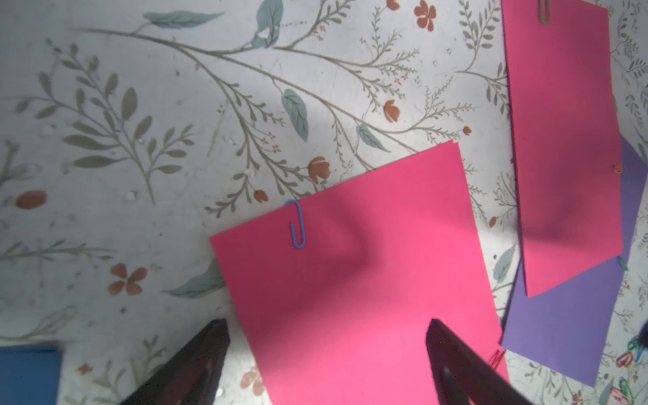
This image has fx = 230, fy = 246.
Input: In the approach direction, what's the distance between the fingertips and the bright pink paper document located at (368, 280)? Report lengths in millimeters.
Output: 30
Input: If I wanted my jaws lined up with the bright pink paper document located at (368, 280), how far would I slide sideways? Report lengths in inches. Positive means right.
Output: 1.0
